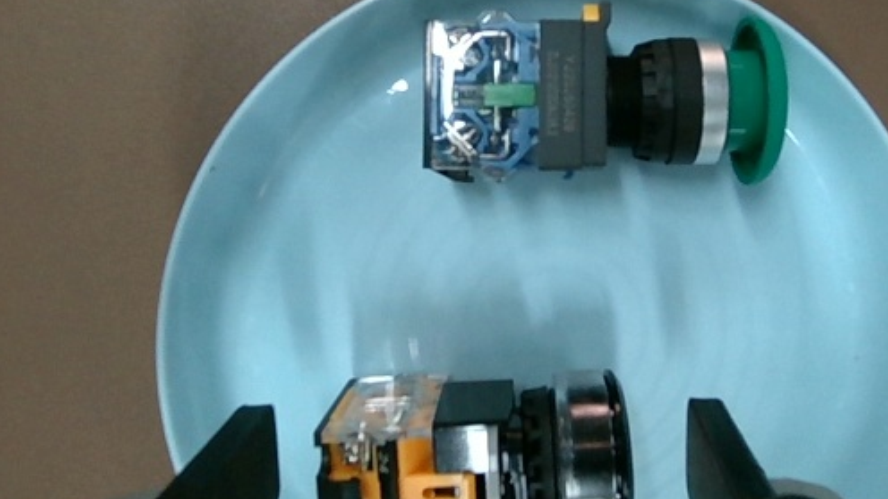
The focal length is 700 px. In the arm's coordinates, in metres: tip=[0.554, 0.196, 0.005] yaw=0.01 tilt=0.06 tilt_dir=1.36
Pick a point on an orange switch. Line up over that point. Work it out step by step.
Orange switch: pixel (468, 469)
Going straight down, the gripper lands at: (484, 416)
Gap right in the picture ≈ -0.002 m
Gap up in the picture ≈ -0.002 m
Picture right, in the arm's axes = (cos(yaw), sin(yaw)) = (cos(0.01), sin(0.01)) = (1.000, 0.010)
Picture up, in the arm's axes = (-sin(yaw), cos(yaw)) = (-0.010, 1.000)
Move = gap right × picture right + gap up × picture up = -0.002 × (1.000, 0.010) + (-0.002) × (-0.010, 1.000) = (-0.002, -0.002) m
Target = tip + move = (0.554, 0.196) + (-0.002, -0.002) = (0.552, 0.194) m
Length of the move = √((-0.002)² + (-0.002)²) = 0.003 m
Lined up already (within 0.02 m)? 0.003 < 0.02, so yes
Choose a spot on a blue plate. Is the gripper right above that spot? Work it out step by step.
Blue plate: pixel (308, 235)
Going straight down, the gripper lands at: (484, 416)
Gap right in the picture ≈ -0.045 m
Gap up in the picture ≈ 0.041 m
Picture right, in the arm's axes = (cos(yaw), sin(yaw)) = (cos(0.01), sin(0.01)) = (1.000, 0.010)
Picture up, in the arm's axes = (-sin(yaw), cos(yaw)) = (-0.010, 1.000)
Move = gap right × picture right + gap up × picture up = -0.045 × (1.000, 0.010) + 0.041 × (-0.010, 1.000) = (-0.045, 0.041) m
Target = tip + move = (0.554, 0.196) + (-0.045, 0.041) = (0.509, 0.237) m
Length of the move = √((-0.045)² + 0.041²) = 0.061 m
Lined up (within 0.02 m)? 0.061 ≥ 0.02, so no
